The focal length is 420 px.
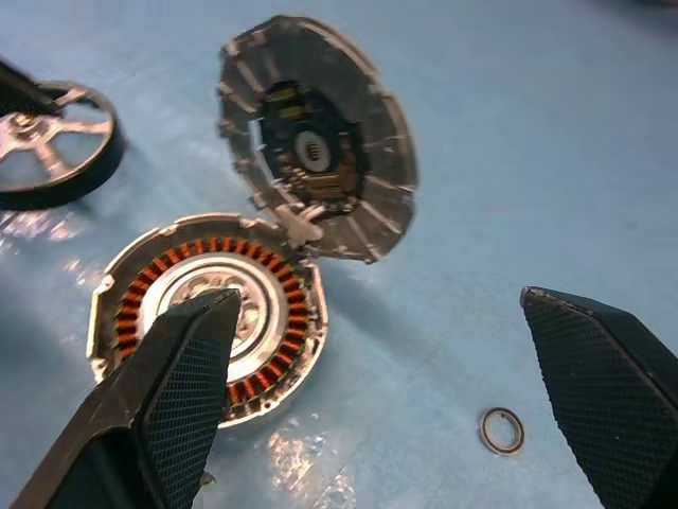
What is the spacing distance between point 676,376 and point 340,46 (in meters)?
0.114

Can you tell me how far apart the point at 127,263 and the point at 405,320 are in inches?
5.46

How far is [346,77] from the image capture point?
13.0 centimetres

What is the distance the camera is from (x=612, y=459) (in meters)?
0.071

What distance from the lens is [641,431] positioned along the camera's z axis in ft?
0.212

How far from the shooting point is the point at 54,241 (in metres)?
0.222

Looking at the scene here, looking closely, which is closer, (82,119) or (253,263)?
(253,263)

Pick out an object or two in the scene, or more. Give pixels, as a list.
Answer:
- small metal ring [502, 429]

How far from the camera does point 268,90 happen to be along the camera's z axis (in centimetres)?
15.4

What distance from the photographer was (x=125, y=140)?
26.3cm

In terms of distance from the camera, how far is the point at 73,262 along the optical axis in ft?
0.713

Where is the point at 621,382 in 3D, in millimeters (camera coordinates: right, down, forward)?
(48, 21, 69)

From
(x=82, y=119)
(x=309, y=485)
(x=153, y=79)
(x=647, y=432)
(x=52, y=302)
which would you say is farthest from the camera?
(x=153, y=79)

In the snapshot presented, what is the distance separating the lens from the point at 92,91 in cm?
24.5

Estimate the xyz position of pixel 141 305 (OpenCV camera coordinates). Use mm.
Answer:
(-82, 22, 180)

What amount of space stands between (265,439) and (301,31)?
0.163 meters

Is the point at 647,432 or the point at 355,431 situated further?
the point at 355,431

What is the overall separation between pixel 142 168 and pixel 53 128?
0.049 m
